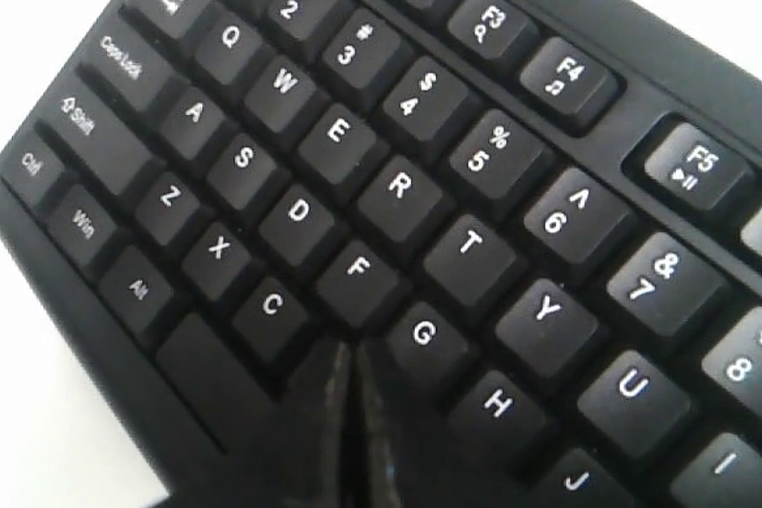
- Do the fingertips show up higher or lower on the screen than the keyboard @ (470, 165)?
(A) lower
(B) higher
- (A) lower
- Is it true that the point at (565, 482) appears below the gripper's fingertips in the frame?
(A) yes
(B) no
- (A) yes
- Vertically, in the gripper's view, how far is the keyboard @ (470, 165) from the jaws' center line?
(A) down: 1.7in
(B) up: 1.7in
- (B) up: 1.7in
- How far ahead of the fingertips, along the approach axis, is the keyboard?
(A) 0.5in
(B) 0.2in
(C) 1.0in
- (C) 1.0in
